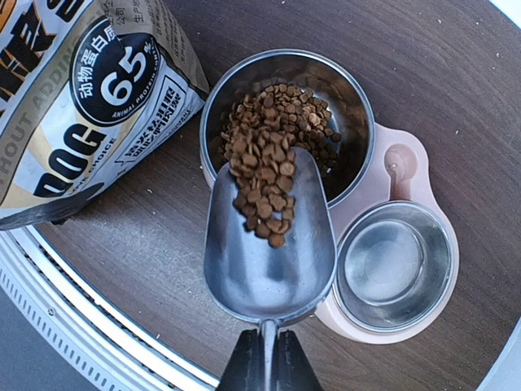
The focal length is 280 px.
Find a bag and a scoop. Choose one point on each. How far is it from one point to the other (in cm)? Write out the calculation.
Bag: at (102, 77), depth ≈ 13.0 cm
Scoop: at (264, 285), depth ≈ 12.7 cm
Gap across the image ≈ 14.4 cm
Depth gap = 13.0 − 12.7 = 0.3 cm
Total distance = √(gap across the image² + depth gap²) = √(14.4² + 0.3²) = 14.4 cm
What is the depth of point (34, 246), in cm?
26.9
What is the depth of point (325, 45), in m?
0.283
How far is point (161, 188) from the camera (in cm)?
27.2
